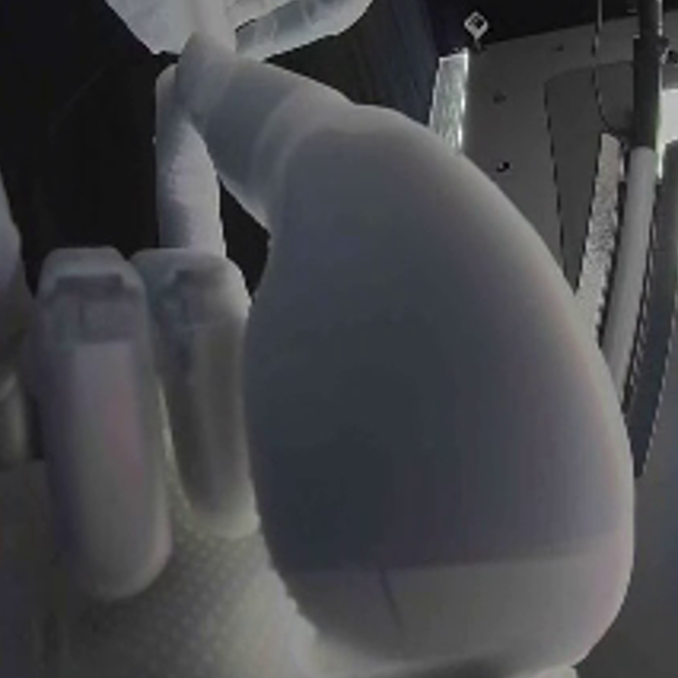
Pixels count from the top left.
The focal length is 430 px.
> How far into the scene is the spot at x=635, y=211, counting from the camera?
0.52 m
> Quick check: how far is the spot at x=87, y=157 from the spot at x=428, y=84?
2.41 m
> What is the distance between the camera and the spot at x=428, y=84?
2.50 m
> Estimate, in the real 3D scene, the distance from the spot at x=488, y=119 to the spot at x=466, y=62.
0.62 m
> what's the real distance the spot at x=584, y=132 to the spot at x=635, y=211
1.85 m
